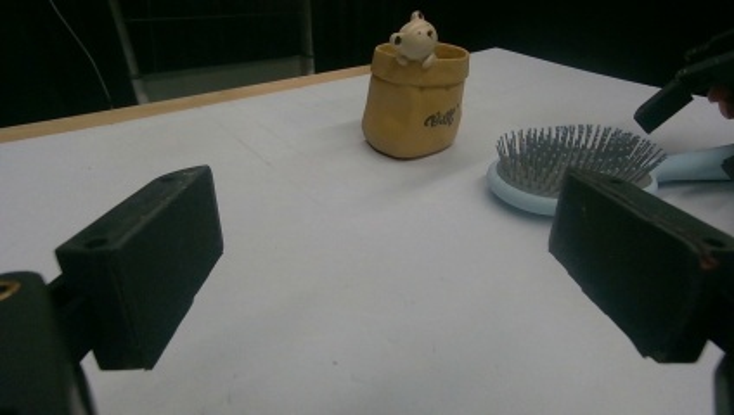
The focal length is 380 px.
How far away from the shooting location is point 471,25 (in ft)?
4.610

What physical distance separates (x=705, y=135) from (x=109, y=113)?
0.595 meters

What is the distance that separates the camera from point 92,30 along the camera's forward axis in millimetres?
1296

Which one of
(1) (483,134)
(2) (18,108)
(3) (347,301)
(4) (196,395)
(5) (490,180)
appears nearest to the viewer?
(4) (196,395)

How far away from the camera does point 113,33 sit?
1.330 meters

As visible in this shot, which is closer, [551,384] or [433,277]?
[551,384]

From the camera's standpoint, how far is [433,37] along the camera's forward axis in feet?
0.831

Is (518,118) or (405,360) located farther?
(518,118)

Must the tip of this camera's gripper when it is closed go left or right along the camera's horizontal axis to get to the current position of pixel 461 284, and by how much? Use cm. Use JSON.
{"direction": "right", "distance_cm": 4.4}

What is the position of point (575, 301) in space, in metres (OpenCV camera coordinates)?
(0.104, 0.047, 0.188)

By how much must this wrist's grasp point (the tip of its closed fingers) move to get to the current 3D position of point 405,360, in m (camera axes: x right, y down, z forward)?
(0.011, 0.068, 0.049)

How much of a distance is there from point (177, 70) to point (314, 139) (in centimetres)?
149.8

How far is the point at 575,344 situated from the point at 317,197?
0.169 m

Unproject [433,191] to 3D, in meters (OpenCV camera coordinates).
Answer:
(0.047, -0.012, 0.270)

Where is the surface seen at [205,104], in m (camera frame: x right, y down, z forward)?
(-0.177, -0.113, 0.408)

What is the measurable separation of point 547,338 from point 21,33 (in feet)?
5.593

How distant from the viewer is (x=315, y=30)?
6.904ft

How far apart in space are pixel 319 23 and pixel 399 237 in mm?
2167

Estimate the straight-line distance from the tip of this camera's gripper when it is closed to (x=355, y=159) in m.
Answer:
0.199

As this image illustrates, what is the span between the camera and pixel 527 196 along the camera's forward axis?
244 mm

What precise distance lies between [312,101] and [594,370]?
0.355 meters

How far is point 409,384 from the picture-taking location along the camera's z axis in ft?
0.485

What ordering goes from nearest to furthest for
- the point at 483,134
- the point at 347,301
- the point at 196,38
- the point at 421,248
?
the point at 347,301
the point at 421,248
the point at 483,134
the point at 196,38

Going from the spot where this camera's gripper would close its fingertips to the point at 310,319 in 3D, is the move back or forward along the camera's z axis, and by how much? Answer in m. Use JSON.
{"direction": "forward", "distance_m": 0.064}

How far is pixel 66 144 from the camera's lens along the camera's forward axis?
30.6cm

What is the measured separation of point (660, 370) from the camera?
15.8cm
